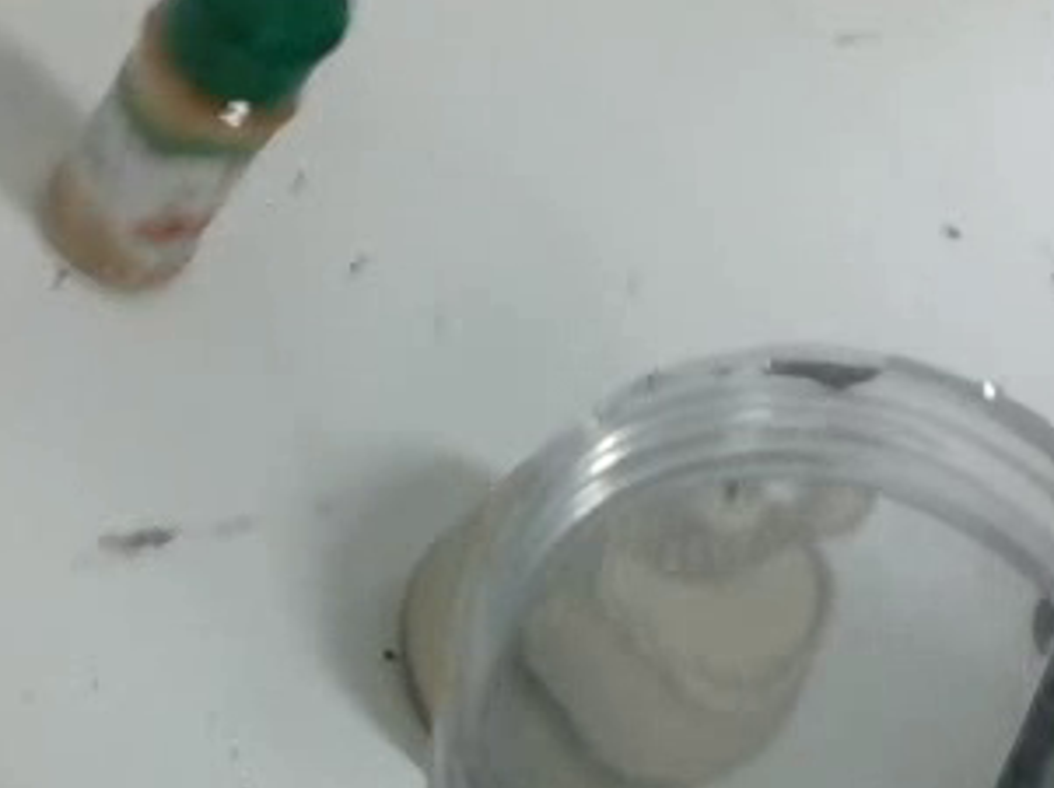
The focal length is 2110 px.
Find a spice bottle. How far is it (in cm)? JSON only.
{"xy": [250, 19], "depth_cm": 43.1}
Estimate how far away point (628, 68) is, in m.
0.628
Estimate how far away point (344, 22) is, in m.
0.444
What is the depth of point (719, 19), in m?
0.655
